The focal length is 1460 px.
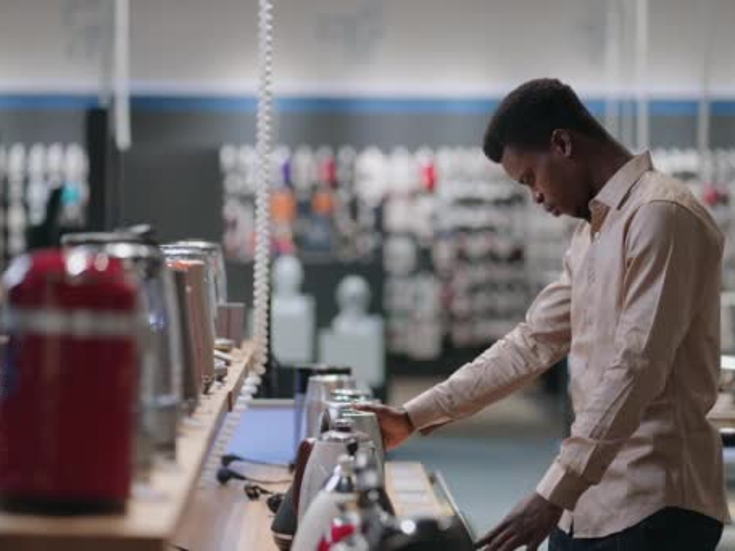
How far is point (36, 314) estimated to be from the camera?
1355mm

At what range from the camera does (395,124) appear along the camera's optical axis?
1339 cm

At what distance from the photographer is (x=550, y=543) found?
10.9 ft

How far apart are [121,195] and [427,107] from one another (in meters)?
5.68

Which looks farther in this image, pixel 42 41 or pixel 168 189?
pixel 42 41

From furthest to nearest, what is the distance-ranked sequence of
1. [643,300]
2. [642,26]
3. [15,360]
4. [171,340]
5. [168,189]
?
[642,26], [168,189], [643,300], [171,340], [15,360]

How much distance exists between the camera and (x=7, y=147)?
43.1 feet

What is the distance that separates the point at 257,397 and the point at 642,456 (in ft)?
9.55

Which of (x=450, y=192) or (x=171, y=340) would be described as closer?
(x=171, y=340)

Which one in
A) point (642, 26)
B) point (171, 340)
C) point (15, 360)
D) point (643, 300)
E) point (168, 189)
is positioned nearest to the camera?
point (15, 360)

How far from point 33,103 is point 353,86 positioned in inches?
113

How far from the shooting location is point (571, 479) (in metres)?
2.63

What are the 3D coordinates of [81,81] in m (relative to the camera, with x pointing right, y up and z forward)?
(-2.56, 1.74, 13.08)

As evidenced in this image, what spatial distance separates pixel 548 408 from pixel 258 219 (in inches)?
383

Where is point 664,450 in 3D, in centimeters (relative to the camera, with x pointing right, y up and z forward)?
(58, -34, 285)

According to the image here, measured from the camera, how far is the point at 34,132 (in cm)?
1317

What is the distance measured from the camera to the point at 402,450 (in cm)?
1068

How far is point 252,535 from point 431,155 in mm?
10145

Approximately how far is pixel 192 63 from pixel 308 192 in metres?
1.55

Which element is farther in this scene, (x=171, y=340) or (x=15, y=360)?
(x=171, y=340)

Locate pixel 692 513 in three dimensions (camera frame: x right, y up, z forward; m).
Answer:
(0.64, -0.47, 2.88)

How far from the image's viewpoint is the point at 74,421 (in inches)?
53.3

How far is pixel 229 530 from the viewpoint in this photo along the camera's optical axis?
3.57 meters
